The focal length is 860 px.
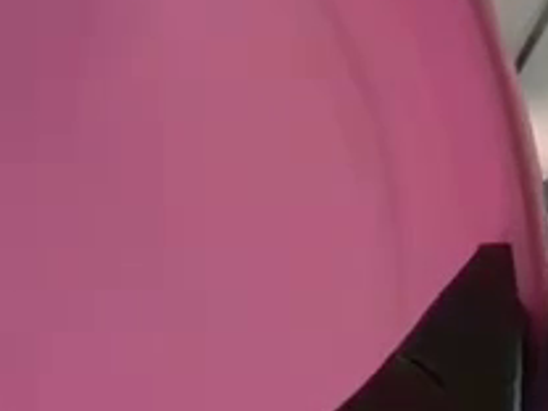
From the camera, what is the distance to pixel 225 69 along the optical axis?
0.156 m

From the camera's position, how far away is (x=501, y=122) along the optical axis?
0.096 m

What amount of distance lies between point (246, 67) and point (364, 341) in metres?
0.052

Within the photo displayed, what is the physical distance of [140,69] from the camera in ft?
0.552

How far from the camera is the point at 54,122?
0.605 feet

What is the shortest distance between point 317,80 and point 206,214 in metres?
0.039

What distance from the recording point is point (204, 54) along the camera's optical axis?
0.157 m

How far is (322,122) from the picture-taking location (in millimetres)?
144

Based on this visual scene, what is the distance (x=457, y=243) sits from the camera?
0.404 feet

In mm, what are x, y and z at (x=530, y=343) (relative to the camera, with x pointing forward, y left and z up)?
(86, -26, -14)

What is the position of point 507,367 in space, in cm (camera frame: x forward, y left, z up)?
(7.1, -2.0, -1.4)

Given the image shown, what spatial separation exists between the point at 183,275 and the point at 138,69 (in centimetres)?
4.0

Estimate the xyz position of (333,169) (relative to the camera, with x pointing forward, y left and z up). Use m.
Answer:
(0.145, -0.010, 0.006)

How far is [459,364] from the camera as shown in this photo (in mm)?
72

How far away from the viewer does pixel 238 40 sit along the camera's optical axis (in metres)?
0.151
